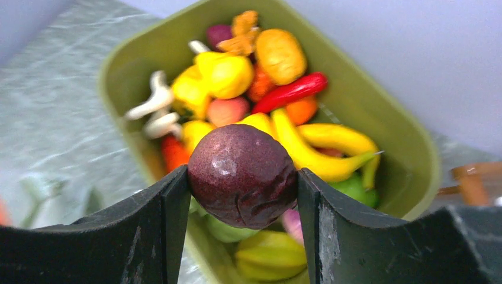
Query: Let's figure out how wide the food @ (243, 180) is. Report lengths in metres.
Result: Just about 0.052 metres.
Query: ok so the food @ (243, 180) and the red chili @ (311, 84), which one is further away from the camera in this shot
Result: The red chili, I'd say.
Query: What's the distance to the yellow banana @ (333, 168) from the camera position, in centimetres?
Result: Depth: 33.5 centimetres.
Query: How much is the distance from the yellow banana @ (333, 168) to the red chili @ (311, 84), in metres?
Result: I'd say 0.121 metres.
